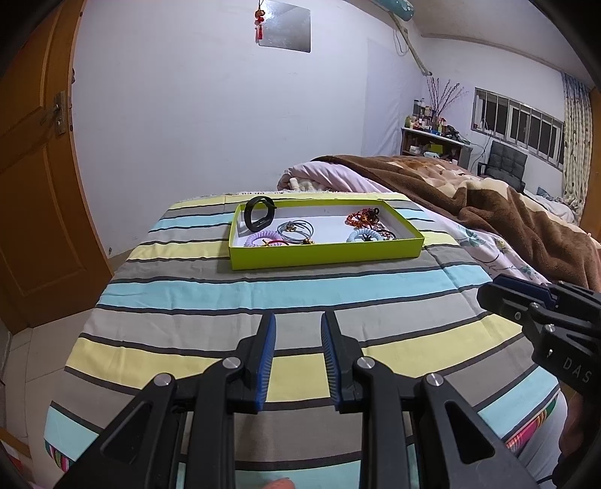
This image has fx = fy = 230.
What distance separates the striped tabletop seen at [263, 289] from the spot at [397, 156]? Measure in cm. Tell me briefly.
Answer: Approximately 113.4 centimetres.
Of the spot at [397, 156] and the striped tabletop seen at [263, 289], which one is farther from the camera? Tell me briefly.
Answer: The spot at [397, 156] sits farther back.
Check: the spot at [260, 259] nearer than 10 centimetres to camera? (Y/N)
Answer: N
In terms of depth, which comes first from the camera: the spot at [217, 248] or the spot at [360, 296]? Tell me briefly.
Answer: The spot at [360, 296] is in front.
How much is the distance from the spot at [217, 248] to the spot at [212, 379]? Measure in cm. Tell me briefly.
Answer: The distance is about 29.0 centimetres.
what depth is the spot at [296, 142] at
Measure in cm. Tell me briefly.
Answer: That's 145.2 centimetres.
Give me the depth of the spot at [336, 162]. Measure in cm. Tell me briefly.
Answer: About 78.9 centimetres.
